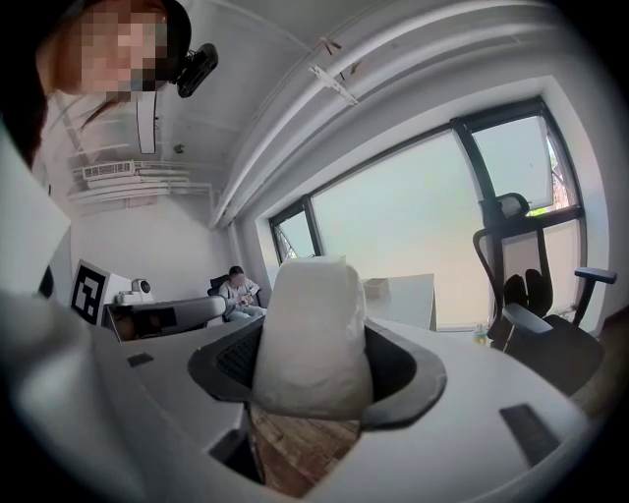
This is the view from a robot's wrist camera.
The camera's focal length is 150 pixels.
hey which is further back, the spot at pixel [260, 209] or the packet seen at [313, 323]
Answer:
the spot at pixel [260, 209]
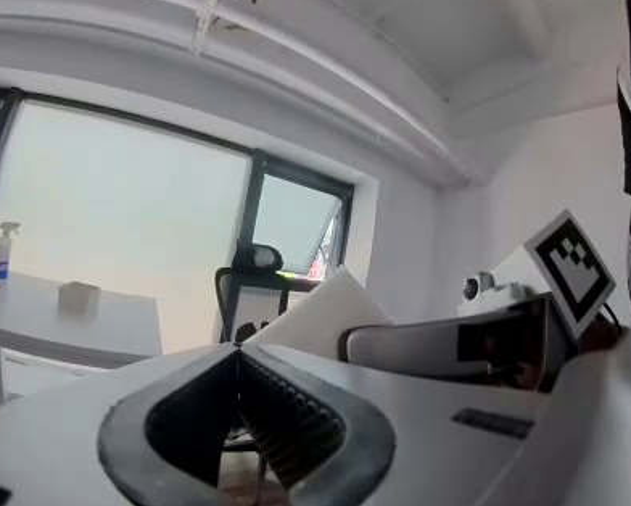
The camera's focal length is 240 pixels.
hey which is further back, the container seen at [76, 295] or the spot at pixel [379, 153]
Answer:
the spot at pixel [379, 153]
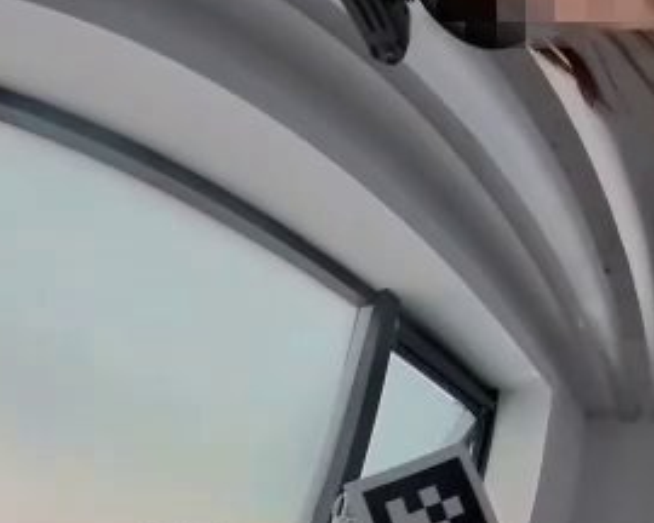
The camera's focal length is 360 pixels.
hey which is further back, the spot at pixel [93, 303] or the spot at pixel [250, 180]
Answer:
the spot at pixel [250, 180]
